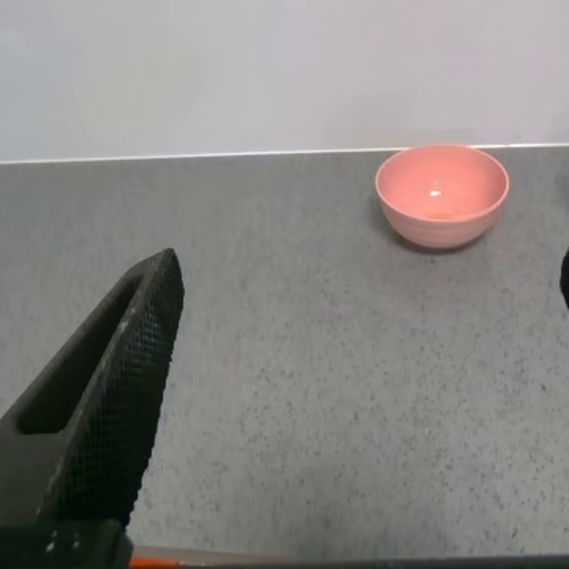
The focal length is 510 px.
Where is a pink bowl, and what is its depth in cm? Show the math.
Location: (441, 182)
Opposite edges: (380, 196), (504, 196)
Size in the image = 504 - 380 = 124 px
Actual size: about 14.0 cm
Depth = focal length * actual size / size in the image = 510 * 14.0 / 124 = 57.6 cm
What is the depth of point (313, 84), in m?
0.704
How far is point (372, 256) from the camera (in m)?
0.603
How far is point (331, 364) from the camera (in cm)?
50.5
